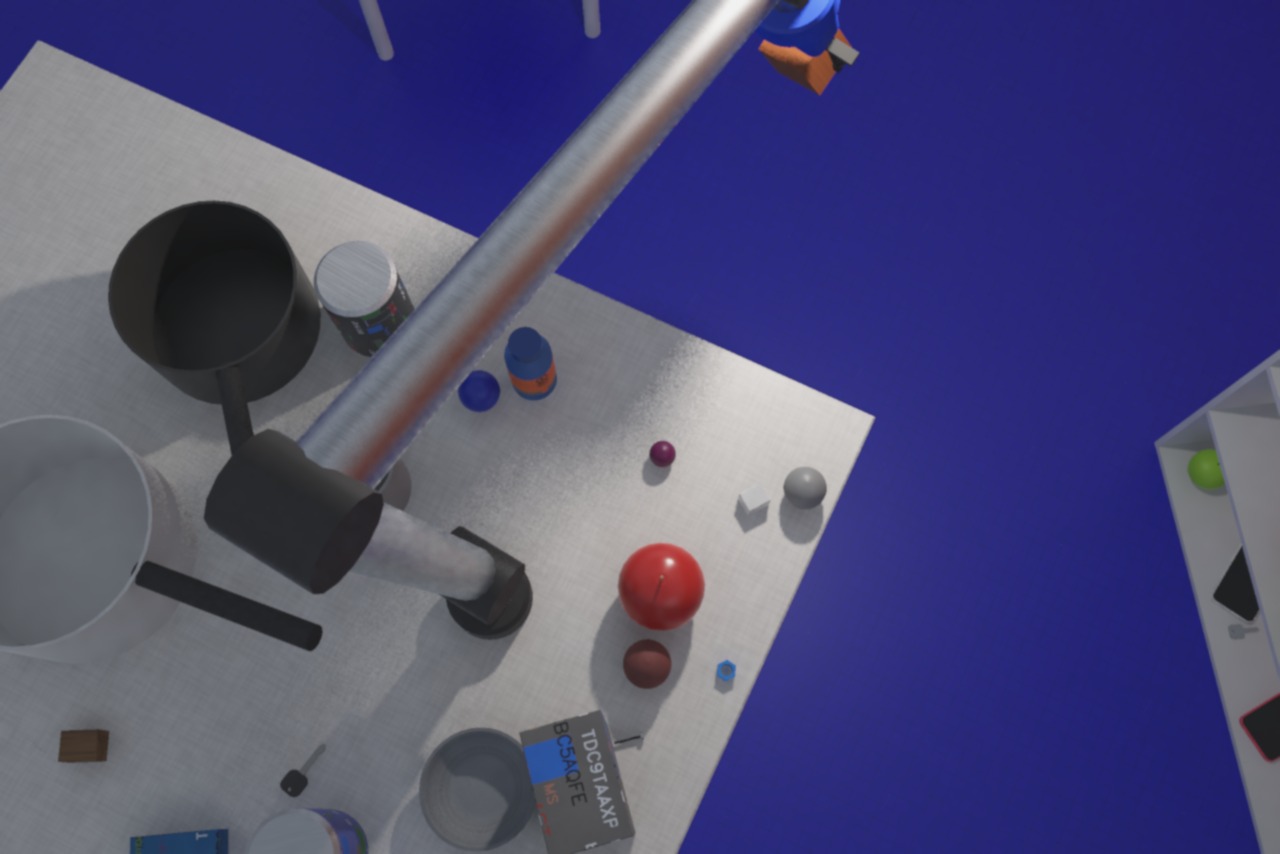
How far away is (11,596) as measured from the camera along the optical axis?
44.03 inches

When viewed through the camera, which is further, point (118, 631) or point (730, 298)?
point (730, 298)

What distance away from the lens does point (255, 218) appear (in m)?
1.144

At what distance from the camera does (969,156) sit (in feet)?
7.158

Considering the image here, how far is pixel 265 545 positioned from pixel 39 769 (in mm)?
660

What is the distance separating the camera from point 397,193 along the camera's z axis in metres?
2.167

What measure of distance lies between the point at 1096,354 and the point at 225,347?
1459 millimetres

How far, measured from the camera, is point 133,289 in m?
1.152

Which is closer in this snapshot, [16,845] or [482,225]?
[16,845]

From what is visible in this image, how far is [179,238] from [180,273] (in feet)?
0.171

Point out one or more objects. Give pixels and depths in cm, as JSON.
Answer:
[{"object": "pot", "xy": [216, 306], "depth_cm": 120.3}, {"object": "ball", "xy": [805, 488], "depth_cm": 110.8}]

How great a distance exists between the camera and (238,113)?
221.8 centimetres

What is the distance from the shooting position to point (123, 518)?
3.738 feet

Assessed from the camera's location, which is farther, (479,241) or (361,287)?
(361,287)

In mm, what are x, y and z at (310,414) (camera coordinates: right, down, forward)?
(-313, -12, 1173)

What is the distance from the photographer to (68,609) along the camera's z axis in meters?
1.114

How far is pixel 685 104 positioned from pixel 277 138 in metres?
1.614

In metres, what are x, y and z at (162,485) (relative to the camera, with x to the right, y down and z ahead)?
(-0.420, 0.051, 1.084)
